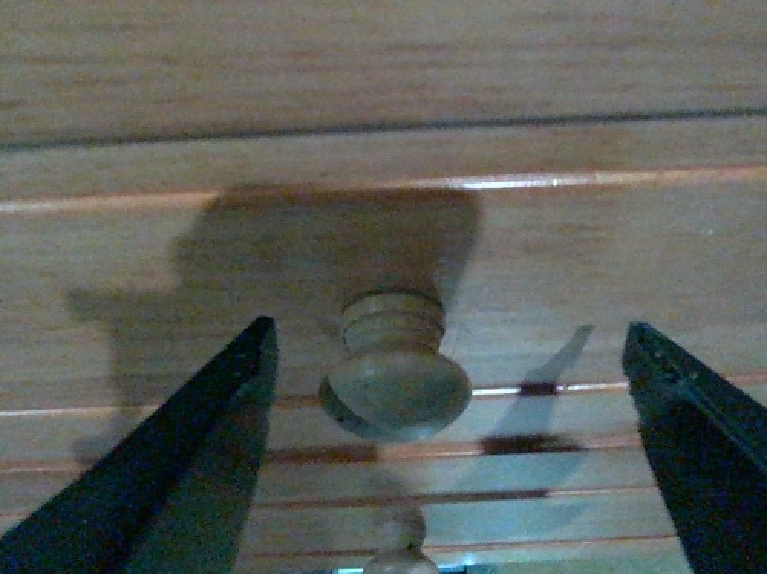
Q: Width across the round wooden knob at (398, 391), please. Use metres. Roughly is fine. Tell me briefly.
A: To fit around the round wooden knob at (398, 391), the fingers should spread 0.02 m.
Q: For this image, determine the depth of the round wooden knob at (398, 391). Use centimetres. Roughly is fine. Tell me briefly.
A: In camera coordinates, the round wooden knob at (398, 391) has a depth of 10 cm.
